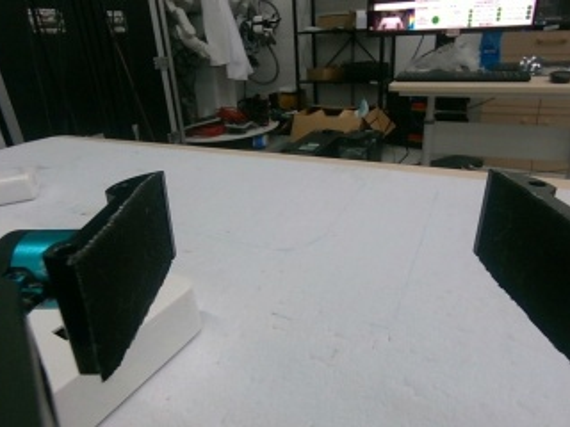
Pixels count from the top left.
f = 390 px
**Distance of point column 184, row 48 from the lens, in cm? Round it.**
276

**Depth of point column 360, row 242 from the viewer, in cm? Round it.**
29

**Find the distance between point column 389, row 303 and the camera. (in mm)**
225

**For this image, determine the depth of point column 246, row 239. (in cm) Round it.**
31

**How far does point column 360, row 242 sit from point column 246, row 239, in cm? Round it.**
9

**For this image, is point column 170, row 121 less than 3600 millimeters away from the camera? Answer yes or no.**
yes

